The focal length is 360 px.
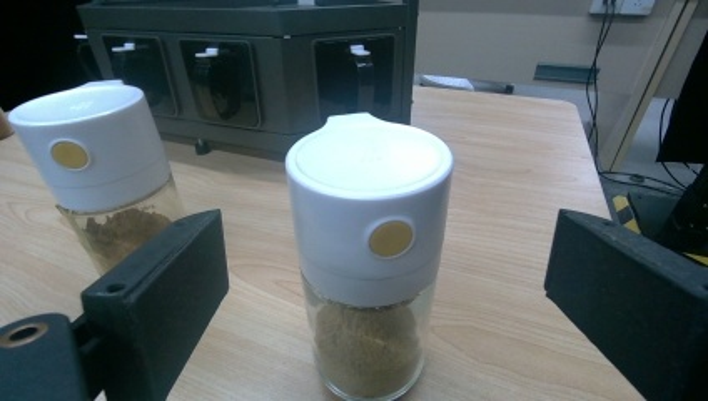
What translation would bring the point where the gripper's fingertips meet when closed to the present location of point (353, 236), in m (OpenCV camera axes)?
(-0.009, 0.006, 0.019)

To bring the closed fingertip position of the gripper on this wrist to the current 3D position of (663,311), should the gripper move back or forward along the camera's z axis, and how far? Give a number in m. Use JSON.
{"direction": "back", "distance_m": 0.046}

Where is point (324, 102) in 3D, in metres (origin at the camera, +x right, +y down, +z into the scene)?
(-0.033, -0.113, 0.419)

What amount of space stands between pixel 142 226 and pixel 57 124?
0.077 meters

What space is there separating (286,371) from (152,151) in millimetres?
160

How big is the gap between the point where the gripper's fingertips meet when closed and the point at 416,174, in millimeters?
28

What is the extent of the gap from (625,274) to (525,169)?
383 millimetres

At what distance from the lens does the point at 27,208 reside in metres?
0.373

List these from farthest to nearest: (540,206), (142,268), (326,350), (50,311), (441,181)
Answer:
(540,206) > (50,311) > (326,350) > (441,181) > (142,268)

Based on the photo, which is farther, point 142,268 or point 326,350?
point 326,350

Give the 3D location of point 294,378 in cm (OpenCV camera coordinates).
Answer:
(-3.5, 10.8, 21.9)

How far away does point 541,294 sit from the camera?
0.265 metres

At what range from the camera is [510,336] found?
9.32 inches

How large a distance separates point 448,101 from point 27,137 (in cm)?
57.5

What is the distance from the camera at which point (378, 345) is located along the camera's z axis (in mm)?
167

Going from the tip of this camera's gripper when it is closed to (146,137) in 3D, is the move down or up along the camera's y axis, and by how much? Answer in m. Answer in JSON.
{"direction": "up", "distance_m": 0.045}

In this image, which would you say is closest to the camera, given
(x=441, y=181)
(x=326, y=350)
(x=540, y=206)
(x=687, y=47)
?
(x=441, y=181)

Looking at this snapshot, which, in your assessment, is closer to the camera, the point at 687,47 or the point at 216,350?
the point at 216,350

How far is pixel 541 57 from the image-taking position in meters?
1.507

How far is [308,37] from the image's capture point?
0.365 meters

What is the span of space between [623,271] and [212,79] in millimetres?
411

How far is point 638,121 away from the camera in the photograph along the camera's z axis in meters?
1.477

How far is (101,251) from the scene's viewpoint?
23.6cm

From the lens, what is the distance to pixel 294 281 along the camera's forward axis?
287 millimetres

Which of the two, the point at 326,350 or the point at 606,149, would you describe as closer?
the point at 326,350

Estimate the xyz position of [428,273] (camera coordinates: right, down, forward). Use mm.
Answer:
(32, 31, 153)
